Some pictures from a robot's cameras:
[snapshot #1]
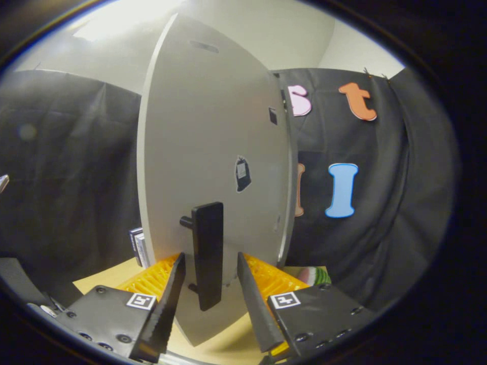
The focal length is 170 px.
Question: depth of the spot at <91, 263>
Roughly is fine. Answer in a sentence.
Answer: That's 20in.

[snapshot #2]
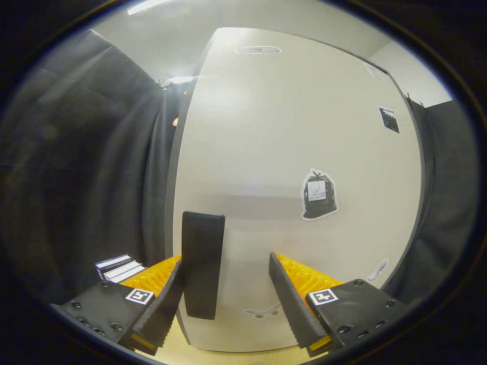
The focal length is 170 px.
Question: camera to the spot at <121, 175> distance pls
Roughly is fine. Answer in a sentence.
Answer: I'd estimate 23in.

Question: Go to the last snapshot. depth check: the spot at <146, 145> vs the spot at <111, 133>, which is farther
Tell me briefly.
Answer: The spot at <146, 145>.

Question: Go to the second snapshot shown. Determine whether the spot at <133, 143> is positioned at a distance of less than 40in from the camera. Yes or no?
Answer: Yes

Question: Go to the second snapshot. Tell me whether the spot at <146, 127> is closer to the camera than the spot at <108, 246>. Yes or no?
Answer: No

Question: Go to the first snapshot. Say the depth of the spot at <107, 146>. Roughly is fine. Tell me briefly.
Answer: Looks like 26in.

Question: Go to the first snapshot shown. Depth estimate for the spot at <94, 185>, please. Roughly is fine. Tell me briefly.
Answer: 24in or so.

